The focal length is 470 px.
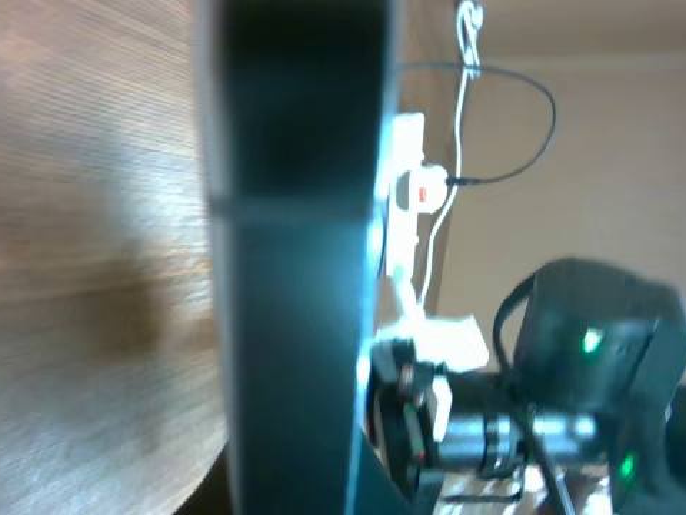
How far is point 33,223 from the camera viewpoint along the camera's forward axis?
15.4cm

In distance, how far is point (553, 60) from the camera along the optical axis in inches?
35.26

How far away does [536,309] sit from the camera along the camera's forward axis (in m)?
0.242

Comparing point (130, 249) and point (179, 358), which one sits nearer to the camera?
point (130, 249)

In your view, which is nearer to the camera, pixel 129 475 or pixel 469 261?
pixel 129 475

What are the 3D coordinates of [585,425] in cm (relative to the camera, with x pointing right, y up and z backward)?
(13.1, -9.1, -26.0)

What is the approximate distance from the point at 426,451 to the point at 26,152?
0.221 m

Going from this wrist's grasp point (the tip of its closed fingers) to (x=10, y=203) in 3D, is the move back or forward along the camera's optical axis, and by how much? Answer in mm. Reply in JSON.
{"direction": "forward", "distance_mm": 51}

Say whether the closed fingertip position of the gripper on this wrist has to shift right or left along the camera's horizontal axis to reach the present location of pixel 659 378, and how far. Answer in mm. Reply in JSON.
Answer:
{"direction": "right", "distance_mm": 161}

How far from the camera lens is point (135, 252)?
200 millimetres

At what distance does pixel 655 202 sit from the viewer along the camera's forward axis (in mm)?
847

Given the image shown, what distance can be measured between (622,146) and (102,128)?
3.004 ft

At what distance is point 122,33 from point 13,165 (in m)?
0.070

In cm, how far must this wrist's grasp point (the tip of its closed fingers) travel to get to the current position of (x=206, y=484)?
3.6

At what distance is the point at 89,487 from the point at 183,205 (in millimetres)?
135

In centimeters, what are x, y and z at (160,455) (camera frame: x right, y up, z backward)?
(-9.6, -10.4, -23.5)

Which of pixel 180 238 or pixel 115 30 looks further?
pixel 180 238

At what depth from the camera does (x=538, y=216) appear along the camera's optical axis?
906 millimetres

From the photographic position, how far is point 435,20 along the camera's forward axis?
2.076 feet

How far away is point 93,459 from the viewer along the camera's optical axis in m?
0.194

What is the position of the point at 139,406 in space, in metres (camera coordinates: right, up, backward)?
(-0.098, -0.072, -0.215)

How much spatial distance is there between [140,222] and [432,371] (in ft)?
0.542

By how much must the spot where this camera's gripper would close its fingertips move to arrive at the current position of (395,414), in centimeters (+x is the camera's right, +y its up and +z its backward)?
(3.6, -5.0, -15.8)

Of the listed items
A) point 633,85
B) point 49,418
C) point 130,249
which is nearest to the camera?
point 49,418

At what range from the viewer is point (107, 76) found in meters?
0.174

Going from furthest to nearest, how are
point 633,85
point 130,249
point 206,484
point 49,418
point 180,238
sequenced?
1. point 633,85
2. point 180,238
3. point 130,249
4. point 49,418
5. point 206,484
